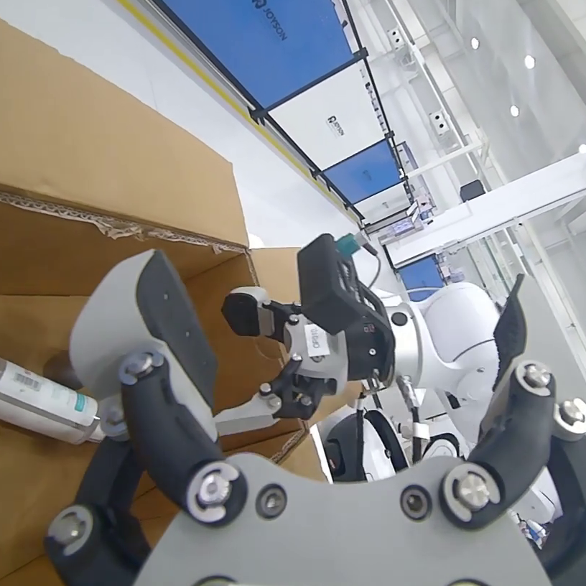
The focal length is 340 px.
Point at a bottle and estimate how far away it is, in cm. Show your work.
Position in the image: (8, 393)
Edge pixels: (29, 429), (49, 379)
Span in pixels = √((49 - 29)² + (429 - 379)²) = 54 px
Real span ≈ 4.0 cm
Depth = focal length · real span / span in pixels = 340 · 4.0 / 54 = 25.2 cm
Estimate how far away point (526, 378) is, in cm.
8.2
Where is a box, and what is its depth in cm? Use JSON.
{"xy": [43, 177], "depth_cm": 20.8}
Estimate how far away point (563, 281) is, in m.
6.689
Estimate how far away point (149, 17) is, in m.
1.974
